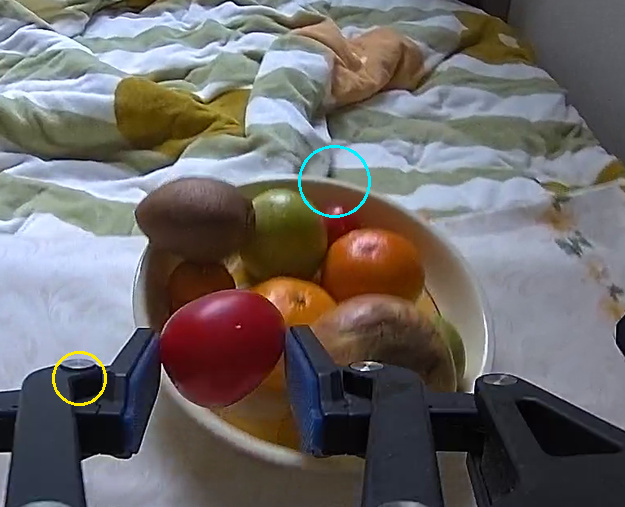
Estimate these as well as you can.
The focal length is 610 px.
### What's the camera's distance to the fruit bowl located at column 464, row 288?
350mm

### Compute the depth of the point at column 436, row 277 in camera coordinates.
366mm

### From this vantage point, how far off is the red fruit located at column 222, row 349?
142mm

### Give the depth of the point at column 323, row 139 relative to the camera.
745mm

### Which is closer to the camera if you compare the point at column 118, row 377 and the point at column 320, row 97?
The point at column 118, row 377

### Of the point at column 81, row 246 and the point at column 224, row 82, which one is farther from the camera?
The point at column 224, row 82

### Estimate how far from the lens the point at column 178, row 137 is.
696mm

